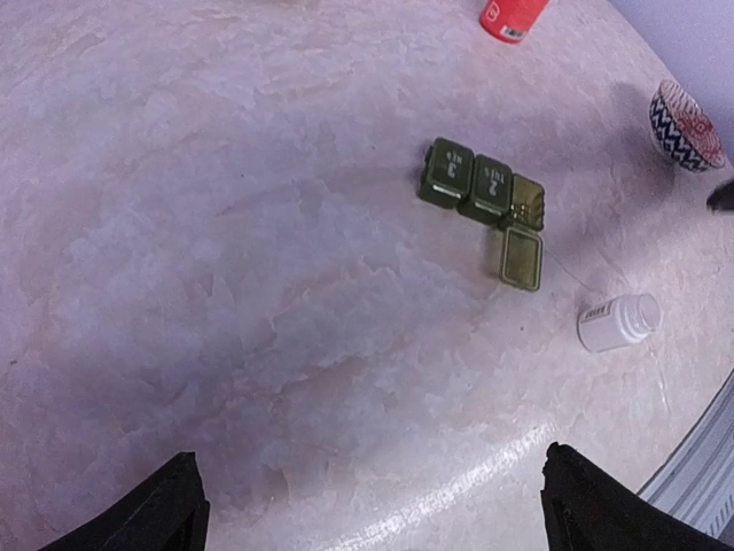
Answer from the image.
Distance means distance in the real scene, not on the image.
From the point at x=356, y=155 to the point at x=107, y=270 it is 6.8 in.
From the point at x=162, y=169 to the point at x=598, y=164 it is 14.1 in.
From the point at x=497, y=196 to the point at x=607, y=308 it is 4.1 in.
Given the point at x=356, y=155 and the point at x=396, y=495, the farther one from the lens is the point at x=356, y=155.
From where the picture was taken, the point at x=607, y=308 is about 9.1 in away.
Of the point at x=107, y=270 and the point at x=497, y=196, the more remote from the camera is the point at x=497, y=196.
